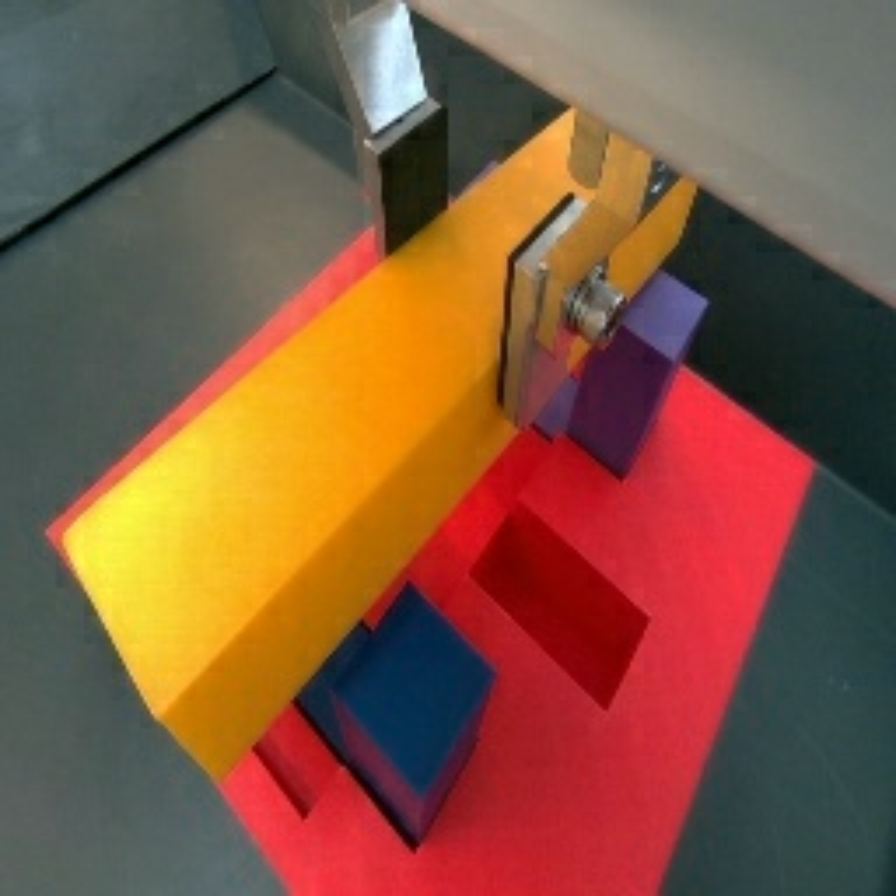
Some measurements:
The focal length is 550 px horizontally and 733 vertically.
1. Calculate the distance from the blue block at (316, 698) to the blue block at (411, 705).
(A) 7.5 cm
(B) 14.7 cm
A
